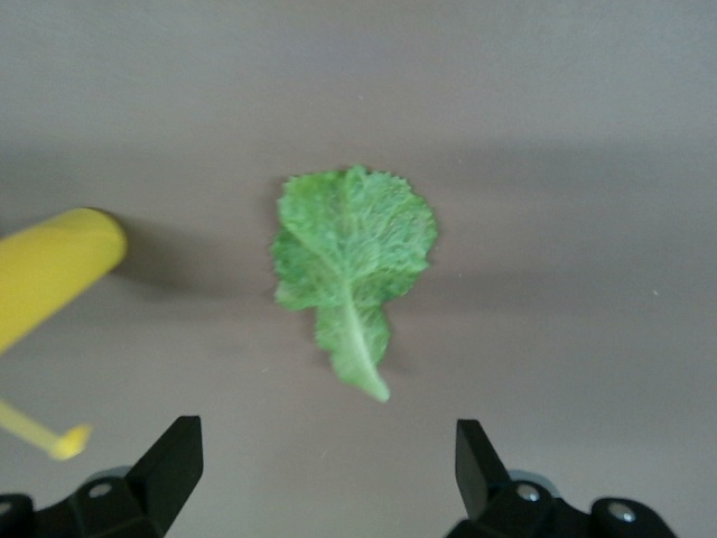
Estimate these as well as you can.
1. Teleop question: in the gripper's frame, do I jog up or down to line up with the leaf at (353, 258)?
up
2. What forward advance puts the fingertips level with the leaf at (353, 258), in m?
around 0.145 m
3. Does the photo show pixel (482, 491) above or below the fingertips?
below
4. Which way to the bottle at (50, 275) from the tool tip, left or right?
left
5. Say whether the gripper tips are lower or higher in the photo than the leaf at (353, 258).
lower
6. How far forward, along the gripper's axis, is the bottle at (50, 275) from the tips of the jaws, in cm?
around 7.6 cm
